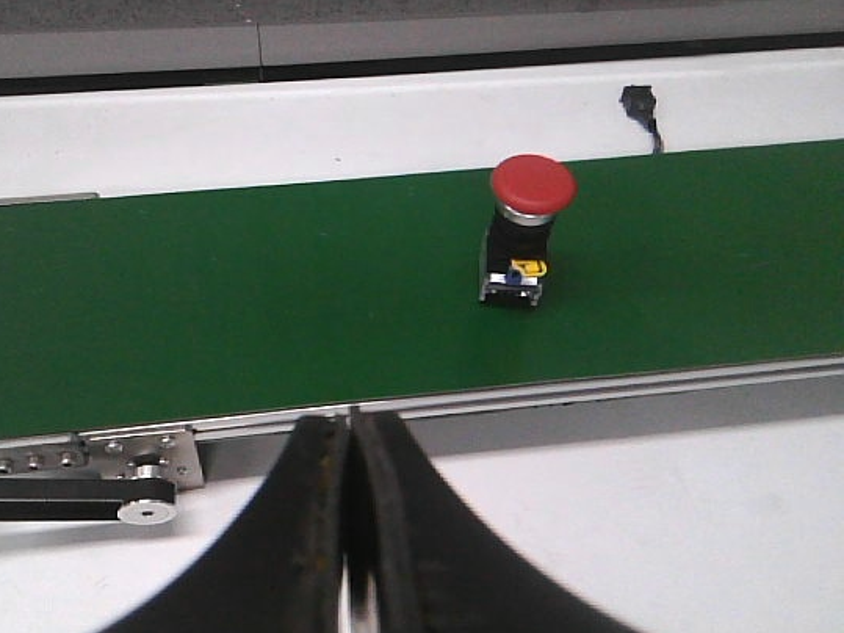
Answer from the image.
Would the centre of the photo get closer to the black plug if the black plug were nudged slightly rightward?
No.
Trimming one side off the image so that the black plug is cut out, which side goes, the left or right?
Right.
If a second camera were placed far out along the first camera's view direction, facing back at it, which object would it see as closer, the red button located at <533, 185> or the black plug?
The black plug.
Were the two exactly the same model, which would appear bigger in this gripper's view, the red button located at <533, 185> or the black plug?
The red button.
